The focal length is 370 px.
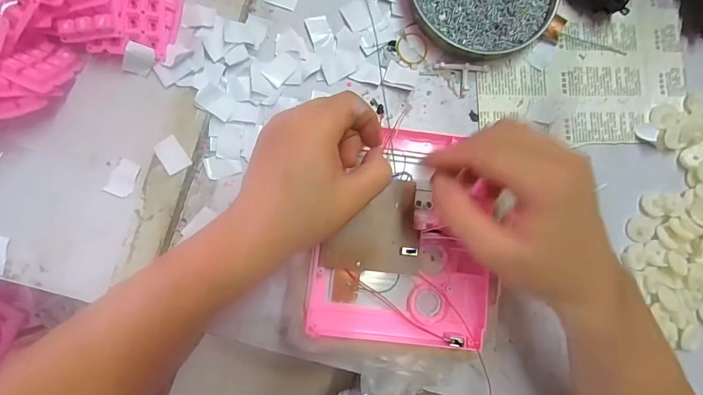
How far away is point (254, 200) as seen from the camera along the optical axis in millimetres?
217

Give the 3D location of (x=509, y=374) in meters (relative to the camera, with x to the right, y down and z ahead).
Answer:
(0.137, 0.154, 0.323)

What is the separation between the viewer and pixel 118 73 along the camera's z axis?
0.316 meters

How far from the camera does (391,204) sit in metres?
0.289

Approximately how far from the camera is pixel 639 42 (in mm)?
362

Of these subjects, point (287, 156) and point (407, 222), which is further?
point (407, 222)

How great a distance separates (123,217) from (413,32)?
0.983ft

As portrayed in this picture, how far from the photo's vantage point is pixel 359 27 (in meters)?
0.338

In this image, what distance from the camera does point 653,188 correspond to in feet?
1.144

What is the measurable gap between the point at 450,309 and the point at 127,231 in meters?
0.264

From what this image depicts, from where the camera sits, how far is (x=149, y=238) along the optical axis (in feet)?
0.985

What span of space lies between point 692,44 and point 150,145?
520 millimetres

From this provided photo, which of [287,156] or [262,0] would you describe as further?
[262,0]

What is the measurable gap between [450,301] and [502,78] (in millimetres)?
211

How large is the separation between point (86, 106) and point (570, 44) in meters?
0.441

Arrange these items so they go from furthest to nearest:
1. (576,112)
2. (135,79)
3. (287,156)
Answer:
(576,112)
(135,79)
(287,156)

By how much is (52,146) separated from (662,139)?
54.0 cm

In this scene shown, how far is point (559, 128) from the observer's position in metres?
0.349

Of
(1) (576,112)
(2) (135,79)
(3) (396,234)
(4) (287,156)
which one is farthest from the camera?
(1) (576,112)

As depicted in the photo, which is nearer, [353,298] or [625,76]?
[353,298]

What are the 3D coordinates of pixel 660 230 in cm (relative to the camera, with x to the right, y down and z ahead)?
(28.3, 3.1, 34.0)

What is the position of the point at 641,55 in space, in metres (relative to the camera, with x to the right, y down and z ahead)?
(0.281, -0.138, 0.361)

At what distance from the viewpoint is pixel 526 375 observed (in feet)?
1.072
